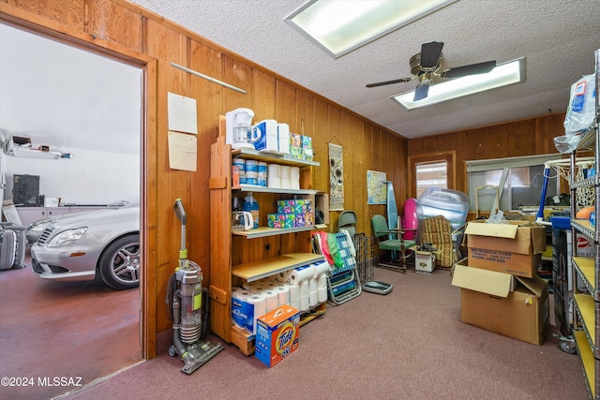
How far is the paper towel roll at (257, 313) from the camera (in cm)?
181.8
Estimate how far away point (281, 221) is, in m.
2.19
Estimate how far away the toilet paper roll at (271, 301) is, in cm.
193.1
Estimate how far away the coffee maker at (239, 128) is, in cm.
188.7
